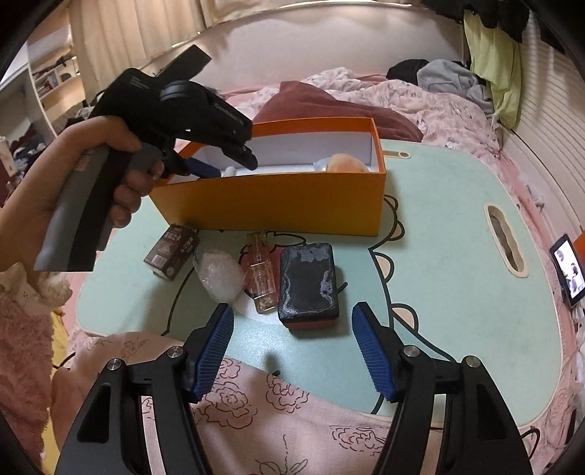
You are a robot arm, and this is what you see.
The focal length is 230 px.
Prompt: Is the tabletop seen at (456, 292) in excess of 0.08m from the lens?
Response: Yes.

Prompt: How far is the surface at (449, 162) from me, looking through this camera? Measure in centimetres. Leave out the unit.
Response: 25.6

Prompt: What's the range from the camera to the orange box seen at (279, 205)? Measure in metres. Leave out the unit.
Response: 0.188

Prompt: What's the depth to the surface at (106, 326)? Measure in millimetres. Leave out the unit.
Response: 179

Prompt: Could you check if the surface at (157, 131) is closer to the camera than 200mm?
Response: Yes.

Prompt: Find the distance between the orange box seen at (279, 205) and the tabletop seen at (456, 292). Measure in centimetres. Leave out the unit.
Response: 16.8

